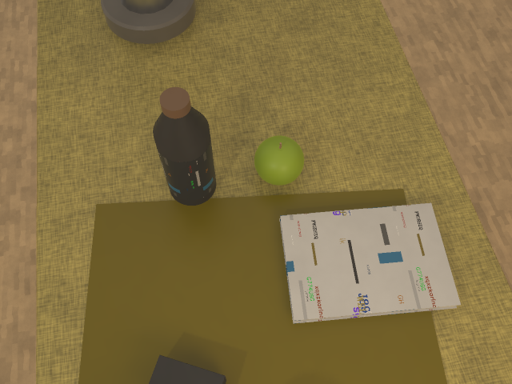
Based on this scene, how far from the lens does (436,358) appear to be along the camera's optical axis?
56.1 cm

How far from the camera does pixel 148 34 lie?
2.501 ft

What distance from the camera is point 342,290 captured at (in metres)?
0.58

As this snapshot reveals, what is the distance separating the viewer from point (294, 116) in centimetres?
72.0

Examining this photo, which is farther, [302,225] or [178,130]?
[302,225]

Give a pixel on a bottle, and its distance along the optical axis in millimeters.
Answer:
(185, 148), 538 millimeters

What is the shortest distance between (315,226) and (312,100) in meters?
0.21

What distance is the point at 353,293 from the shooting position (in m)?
0.58

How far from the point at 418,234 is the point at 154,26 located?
1.565ft

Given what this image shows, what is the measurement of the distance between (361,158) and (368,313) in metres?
0.22

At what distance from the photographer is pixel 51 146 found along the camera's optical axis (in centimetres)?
69.3

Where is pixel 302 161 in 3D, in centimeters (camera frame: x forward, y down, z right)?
(63.5, -3.8, 5.7)

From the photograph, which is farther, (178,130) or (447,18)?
(447,18)

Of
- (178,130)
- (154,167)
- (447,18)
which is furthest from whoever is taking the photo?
(447,18)

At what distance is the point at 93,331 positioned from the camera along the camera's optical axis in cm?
57.3

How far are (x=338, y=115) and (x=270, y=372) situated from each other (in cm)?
36.2

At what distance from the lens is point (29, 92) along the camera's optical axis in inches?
65.58

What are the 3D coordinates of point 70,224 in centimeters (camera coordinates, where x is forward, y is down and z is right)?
(63.8, 4.1, -23.3)
